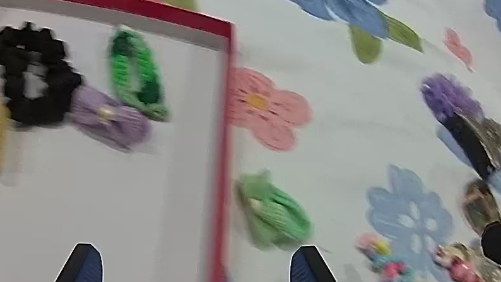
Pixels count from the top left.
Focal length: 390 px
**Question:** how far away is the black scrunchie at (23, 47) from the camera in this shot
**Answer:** 25.2 cm

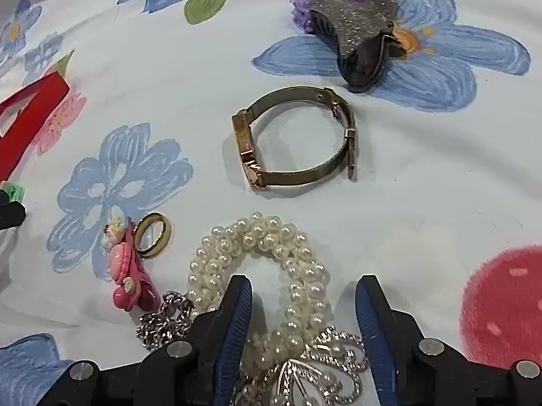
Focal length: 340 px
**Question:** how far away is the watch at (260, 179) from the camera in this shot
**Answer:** 15.4 cm

